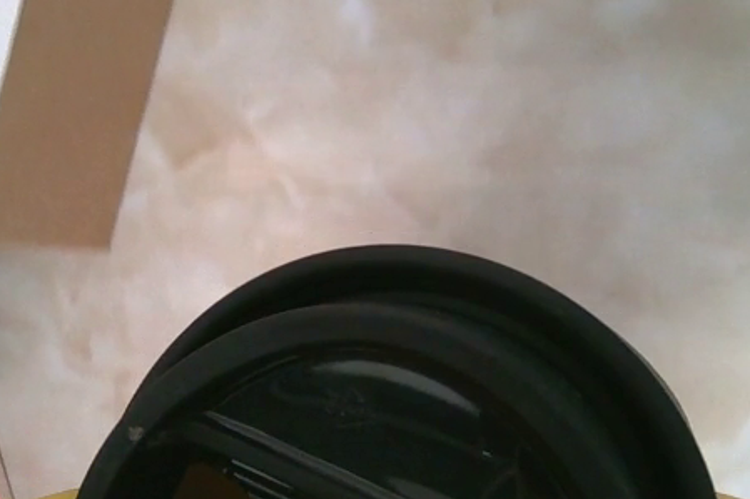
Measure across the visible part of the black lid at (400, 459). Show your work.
Real size ≈ 7.1 cm
Edge pixels: (95, 462), (700, 458)
Size in the image = √((700 - 95)² + (462 - 458)²) = 605 px
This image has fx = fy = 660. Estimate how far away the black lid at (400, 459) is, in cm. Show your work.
Distance = focal length · real size / size in the image = 660 · 7.1 / 605 = 7.7 cm
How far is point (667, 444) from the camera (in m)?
0.073
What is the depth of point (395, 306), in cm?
7.5
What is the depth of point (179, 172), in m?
0.223
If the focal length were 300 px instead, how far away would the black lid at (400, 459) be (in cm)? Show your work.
Distance = focal length · real size / size in the image = 300 · 7.1 / 605 = 3.5 cm
